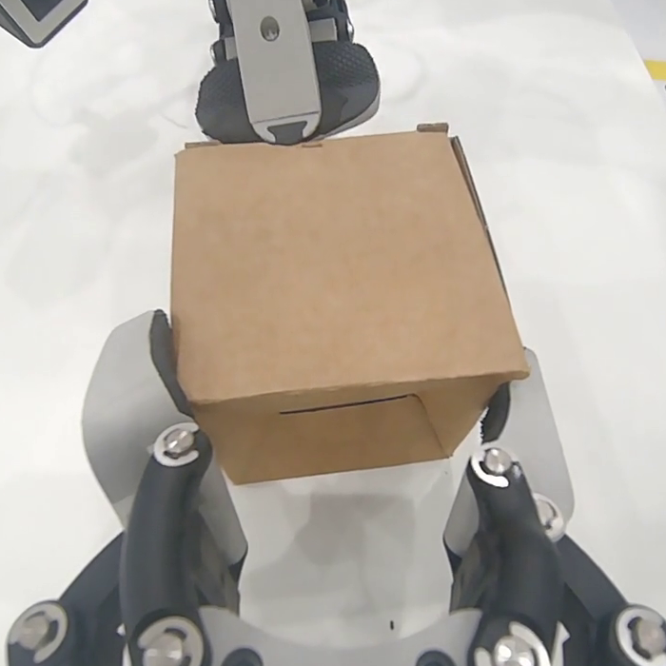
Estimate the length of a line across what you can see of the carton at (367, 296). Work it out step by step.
True size ≈ 8.4 cm
Edge pixels: (172, 320), (503, 280)
Apparent size = √((503 − 172)² + (320 − 280)²) = 333 px
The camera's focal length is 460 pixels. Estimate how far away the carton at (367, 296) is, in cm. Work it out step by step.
Depth = focal length × true size ÷ apparent size = 460 × 8.4 ÷ 333 = 11.6 cm
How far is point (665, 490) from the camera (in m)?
0.17
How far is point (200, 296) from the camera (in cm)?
11.3
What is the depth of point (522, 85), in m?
0.29
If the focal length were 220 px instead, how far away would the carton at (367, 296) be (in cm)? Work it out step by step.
Depth = focal length × true size ÷ apparent size = 220 × 8.4 ÷ 333 = 5.5 cm
